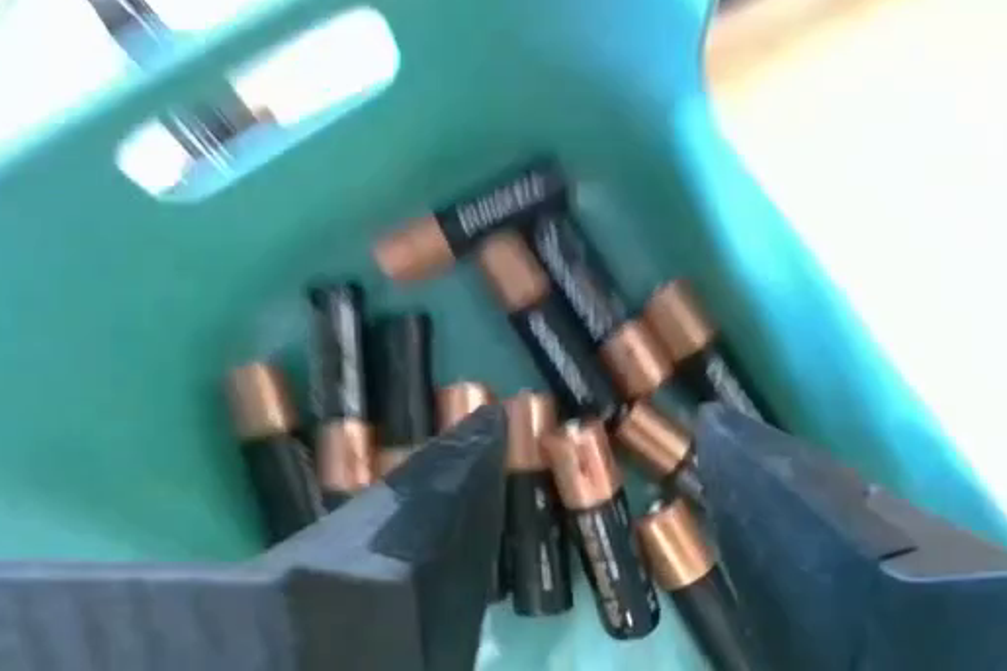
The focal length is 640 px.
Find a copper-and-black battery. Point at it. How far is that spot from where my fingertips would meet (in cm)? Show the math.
Where the fingertips would meet: pixel (612, 435), depth: about 11.0 cm
Copper-and-black battery: pixel (573, 447), depth: about 13.9 cm
Forward = object depth - fingertip depth = 13.9 - 11.0 = 2.9 cm
Right of the fingertips: about -0.6 cm
Down from the fingertips: about 0.8 cm
Total distance = sqrt(forward^2 + right^2 + down^2) = sqrt(2.9^2 + (-0.6)^2 + 0.8^2) = 3.1 cm
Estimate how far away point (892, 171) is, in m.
0.174
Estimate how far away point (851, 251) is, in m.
0.170
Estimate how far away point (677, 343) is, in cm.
14.9
